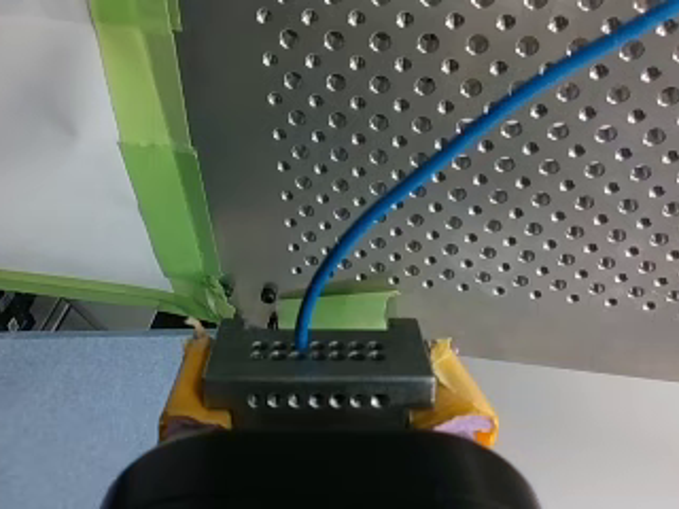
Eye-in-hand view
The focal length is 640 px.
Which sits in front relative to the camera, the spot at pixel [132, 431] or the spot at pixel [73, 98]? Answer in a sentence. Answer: The spot at pixel [73, 98] is in front.
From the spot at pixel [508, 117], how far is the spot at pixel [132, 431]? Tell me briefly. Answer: roughly 380 millimetres
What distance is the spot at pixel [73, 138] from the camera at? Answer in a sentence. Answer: It's about 349 millimetres away.
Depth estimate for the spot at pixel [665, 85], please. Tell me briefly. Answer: 273 millimetres or so.
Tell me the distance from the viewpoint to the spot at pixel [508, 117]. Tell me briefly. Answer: Roughly 296 millimetres.
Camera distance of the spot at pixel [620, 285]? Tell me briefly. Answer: About 357 millimetres.
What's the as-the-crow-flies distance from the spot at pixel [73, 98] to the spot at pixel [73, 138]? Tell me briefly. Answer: Around 28 millimetres.
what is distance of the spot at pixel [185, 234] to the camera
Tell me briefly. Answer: Around 387 millimetres.
